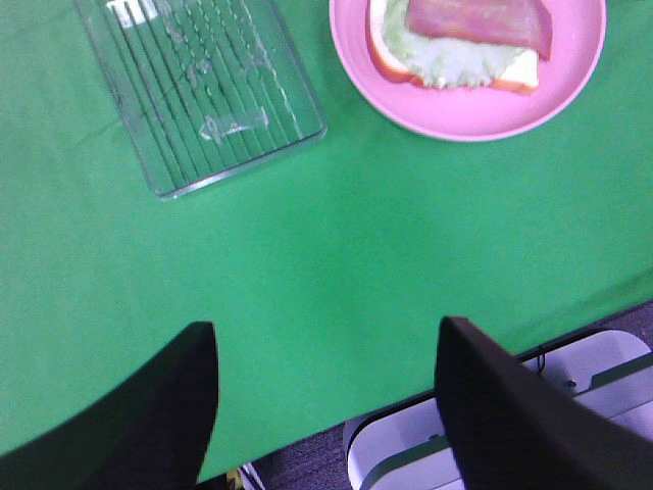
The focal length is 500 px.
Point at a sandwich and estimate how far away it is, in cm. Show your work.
Position in the image: (424, 43)
Edge pixels: (368, 47), (550, 47)
Size in the image = 550 - 368 = 182 px
Actual size: about 14.0 cm
Depth = focal length * actual size / size in the image = 500 * 14.0 / 182 = 38.5 cm
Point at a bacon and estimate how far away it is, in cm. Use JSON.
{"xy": [513, 22], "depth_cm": 38.3}
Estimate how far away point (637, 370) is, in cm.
63.8
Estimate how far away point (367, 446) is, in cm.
87.7
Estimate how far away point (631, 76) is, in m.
0.42
